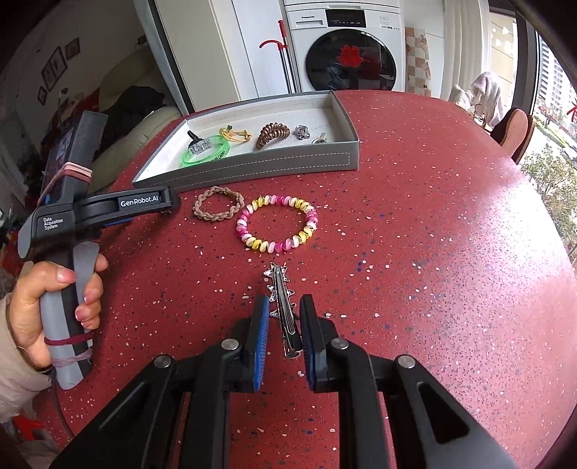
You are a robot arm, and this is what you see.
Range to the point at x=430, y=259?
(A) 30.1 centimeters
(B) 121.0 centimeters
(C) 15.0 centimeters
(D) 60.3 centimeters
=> (C) 15.0 centimeters
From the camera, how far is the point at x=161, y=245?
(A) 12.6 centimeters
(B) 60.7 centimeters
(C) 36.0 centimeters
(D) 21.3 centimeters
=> (D) 21.3 centimeters
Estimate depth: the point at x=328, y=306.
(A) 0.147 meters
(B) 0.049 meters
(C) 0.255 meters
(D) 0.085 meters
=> (A) 0.147 meters
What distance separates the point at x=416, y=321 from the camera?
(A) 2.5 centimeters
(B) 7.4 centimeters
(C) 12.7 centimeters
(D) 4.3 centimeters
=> (C) 12.7 centimeters
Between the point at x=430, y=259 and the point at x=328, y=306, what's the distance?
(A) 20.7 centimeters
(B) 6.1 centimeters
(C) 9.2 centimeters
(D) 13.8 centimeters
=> (C) 9.2 centimeters
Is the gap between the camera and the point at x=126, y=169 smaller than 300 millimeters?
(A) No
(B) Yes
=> (A) No
